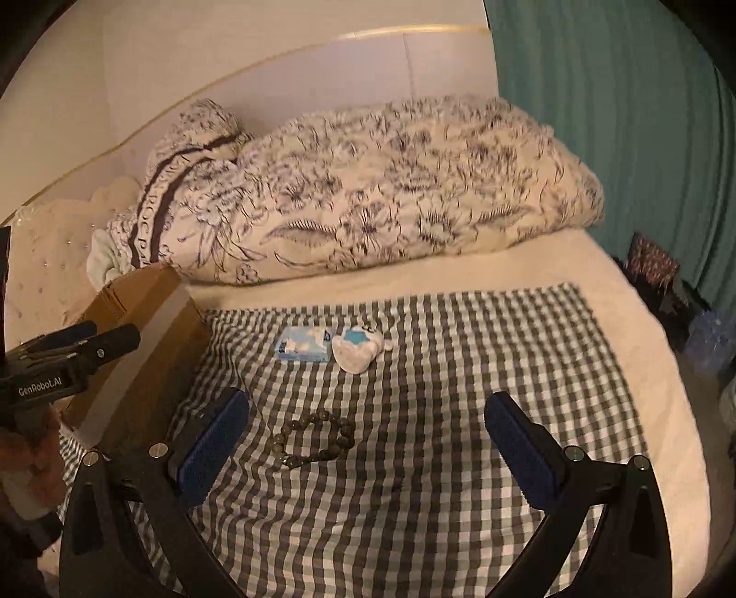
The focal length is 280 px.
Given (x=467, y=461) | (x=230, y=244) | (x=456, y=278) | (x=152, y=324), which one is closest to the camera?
(x=467, y=461)

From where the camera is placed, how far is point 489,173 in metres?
0.44

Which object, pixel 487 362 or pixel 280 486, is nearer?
pixel 280 486

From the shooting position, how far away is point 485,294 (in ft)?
1.21

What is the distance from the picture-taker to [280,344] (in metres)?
0.36

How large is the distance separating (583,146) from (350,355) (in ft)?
4.37

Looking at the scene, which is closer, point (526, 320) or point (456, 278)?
point (526, 320)

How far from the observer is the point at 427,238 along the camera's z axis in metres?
0.45

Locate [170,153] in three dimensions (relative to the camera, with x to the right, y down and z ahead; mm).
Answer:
(-528, -418, 541)

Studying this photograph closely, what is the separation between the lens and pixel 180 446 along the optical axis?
0.214ft

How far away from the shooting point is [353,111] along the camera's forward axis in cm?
57.6

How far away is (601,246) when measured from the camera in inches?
45.03

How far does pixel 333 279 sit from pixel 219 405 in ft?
1.35

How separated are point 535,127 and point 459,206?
1.171ft

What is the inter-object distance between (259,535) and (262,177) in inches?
21.95

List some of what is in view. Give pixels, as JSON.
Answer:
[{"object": "bead bracelet", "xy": [315, 439]}]

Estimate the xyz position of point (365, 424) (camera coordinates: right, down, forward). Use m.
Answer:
(-0.003, 0.119, 0.278)

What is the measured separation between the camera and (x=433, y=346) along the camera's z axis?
329 millimetres
